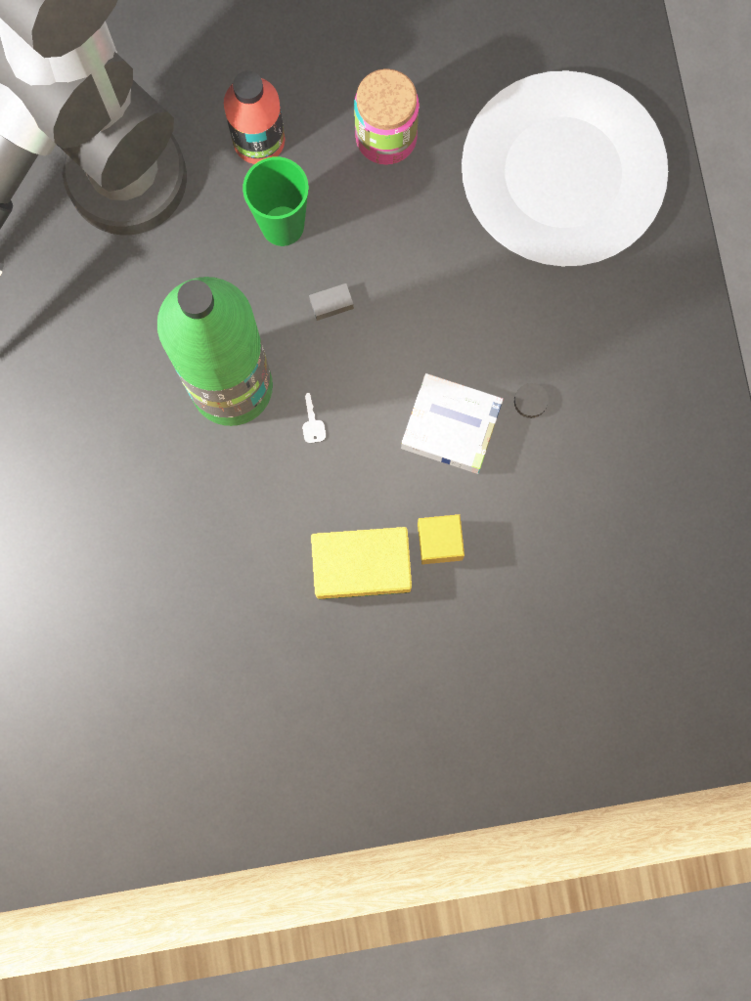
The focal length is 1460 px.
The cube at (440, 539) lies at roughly 1.5 metres from the camera.
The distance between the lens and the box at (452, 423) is 1.5 metres.
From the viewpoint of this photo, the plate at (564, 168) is 1.6 metres away.
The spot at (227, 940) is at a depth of 0.9 metres.
